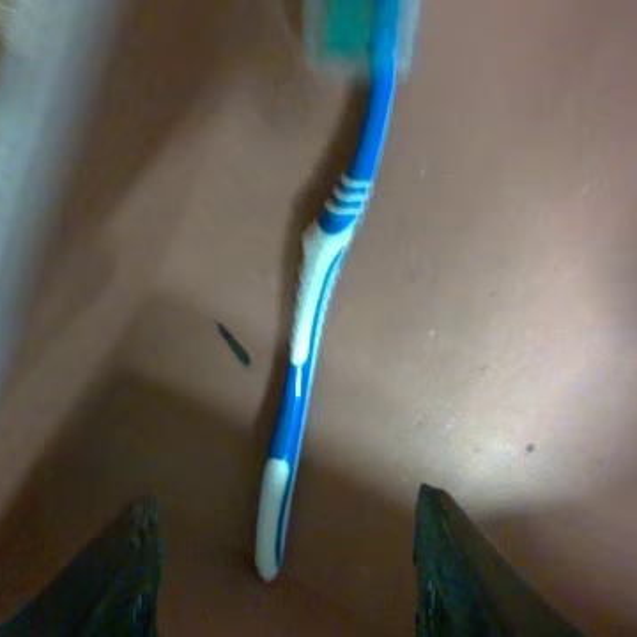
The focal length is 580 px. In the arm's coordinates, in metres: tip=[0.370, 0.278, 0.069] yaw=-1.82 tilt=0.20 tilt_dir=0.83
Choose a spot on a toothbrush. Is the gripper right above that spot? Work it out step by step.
Toothbrush: pixel (328, 239)
Where the gripper would land: (313, 353)
Error right in the picture ≈ 0.004 m
Error up in the picture ≈ 0.034 m
Picture right, in the arm's axes = (cos(yaw), sin(yaw)) = (cos(-1.82), sin(-1.82)) = (-0.247, -0.969)
Picture up, in the arm's axes = (-sin(yaw), cos(yaw)) = (0.969, -0.247)
Move = error right × picture right + error up × picture up = 0.004 × (-0.247, -0.969) + 0.034 × (0.969, -0.247) = (0.032, -0.012) m
New position = tip + move = (0.370, 0.278) + (0.032, -0.012) = (0.402, 0.266) m
Length of the move = √(0.032² + (-0.012)²) = 0.034 m
Lined up (within 0.02 m)? 0.034 ≥ 0.02, so no
